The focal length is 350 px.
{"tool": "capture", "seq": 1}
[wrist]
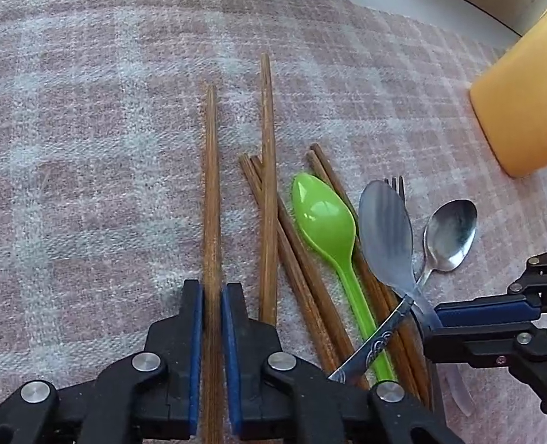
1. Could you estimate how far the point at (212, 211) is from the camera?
0.135 meters
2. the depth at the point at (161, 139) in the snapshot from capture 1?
0.137 meters
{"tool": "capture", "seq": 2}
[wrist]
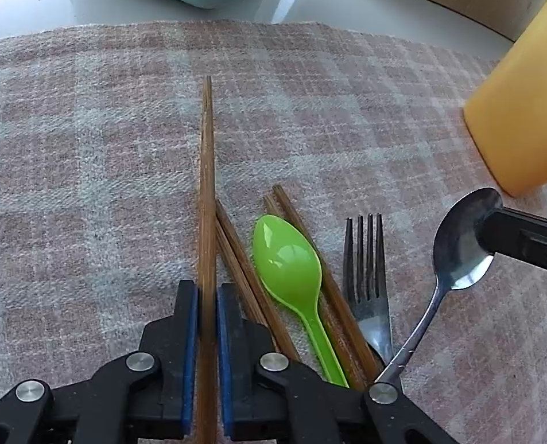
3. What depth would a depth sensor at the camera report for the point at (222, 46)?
0.186 meters
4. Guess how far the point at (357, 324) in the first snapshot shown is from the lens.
0.152 meters
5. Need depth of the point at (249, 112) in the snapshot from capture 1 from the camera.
0.158 meters
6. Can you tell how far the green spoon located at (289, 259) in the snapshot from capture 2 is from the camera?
0.140 meters
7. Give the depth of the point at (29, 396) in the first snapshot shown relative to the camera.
0.057 meters
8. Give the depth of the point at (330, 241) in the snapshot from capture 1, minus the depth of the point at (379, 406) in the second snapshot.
0.081 meters
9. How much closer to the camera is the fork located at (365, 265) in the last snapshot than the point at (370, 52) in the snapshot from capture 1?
0.056 meters
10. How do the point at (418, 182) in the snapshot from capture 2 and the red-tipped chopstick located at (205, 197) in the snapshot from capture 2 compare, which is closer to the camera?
the red-tipped chopstick located at (205, 197) in the snapshot from capture 2
